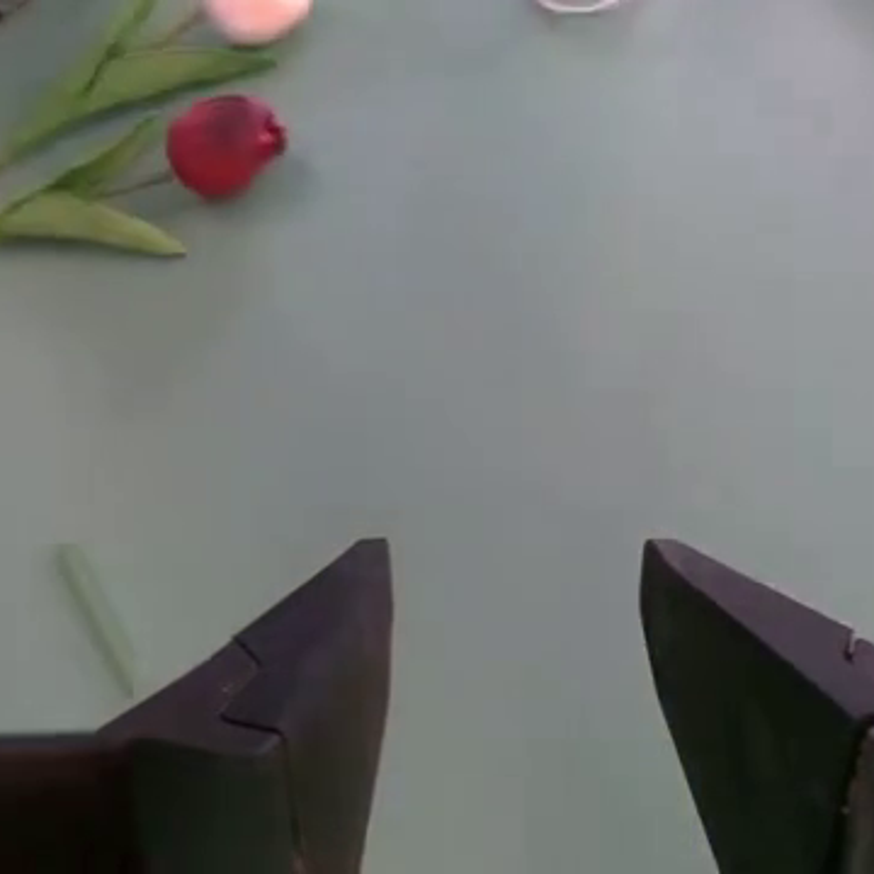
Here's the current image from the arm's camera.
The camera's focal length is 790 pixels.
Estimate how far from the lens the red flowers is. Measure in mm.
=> 301
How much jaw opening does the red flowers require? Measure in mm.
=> 45
